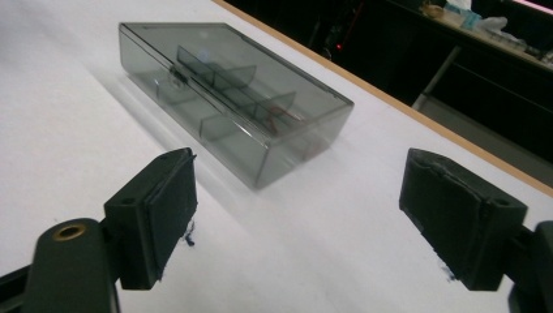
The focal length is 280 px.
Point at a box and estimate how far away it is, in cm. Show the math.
Position in the image: (260, 112)
Edge pixels: (120, 32), (316, 153)
Apparent size = sqrt((316 - 120)^2 + (153 - 32)^2) = 230 px
Actual size ≈ 19.6 cm
Distance = focal length * actual size / apparent size = 280 * 19.6 / 230 = 23.9 cm
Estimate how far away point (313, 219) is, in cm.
20.3
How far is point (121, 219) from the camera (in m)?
0.06
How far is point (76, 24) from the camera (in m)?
0.32
